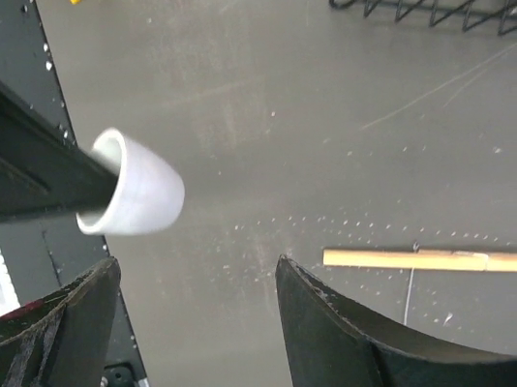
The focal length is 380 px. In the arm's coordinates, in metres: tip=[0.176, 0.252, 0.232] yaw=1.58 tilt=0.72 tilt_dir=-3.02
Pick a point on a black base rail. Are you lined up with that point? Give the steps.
Black base rail: at (469, 10)
Where the gripper would land if lowered straight down: (223, 199)
Offset right in the picture ≈ 0.198 m
Offset up in the picture ≈ 0.161 m
Picture right, in the arm's axes = (cos(yaw), sin(yaw)) = (cos(1.58), sin(1.58)) = (-0.009, 1.000)
Picture up, in the arm's axes = (-sin(yaw), cos(yaw)) = (-1.000, -0.009)
Move = offset right × picture right + offset up × picture up = 0.198 × (-0.009, 1.000) + 0.161 × (-1.000, -0.009) = (-0.163, 0.197) m
Target = tip + move = (0.176, 0.252) + (-0.163, 0.197) = (0.013, 0.449) m
Distance to move = √((-0.163)² + 0.197²) = 0.256 m
Lined up (within 0.02 m)? 0.256 ≥ 0.02, so no
